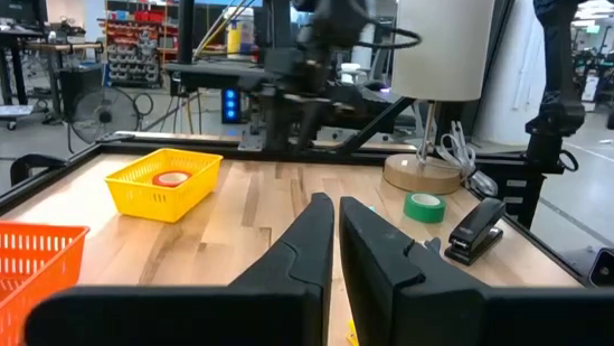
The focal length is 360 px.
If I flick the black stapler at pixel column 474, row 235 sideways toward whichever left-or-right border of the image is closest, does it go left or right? Right
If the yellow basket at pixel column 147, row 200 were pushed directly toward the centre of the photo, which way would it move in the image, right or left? Right
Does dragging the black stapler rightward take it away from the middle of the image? Yes
